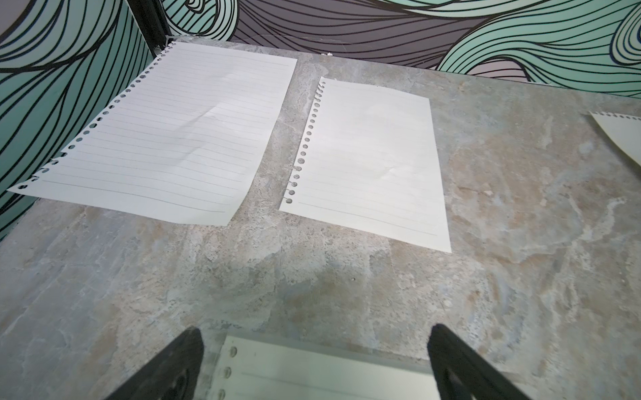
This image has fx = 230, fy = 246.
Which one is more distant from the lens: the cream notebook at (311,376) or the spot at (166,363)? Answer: the cream notebook at (311,376)
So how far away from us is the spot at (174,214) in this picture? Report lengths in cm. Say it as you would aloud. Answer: eighteen centimetres
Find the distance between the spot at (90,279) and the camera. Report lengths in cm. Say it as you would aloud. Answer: fifteen centimetres
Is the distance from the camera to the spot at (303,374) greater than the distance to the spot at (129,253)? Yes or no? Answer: no
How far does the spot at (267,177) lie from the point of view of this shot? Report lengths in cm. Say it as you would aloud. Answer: twenty-one centimetres
